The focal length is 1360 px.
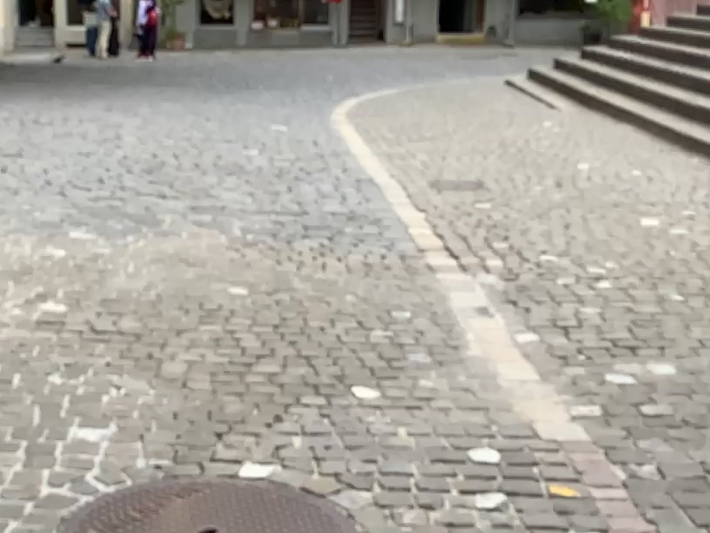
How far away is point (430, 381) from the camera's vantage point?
14.1 ft

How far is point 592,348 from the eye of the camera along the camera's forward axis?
15.4 ft

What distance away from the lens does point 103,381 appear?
4.17 m

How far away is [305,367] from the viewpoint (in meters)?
4.40

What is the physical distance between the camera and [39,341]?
450cm

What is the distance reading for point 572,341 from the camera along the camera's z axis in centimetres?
475

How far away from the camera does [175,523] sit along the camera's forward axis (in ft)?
10.4
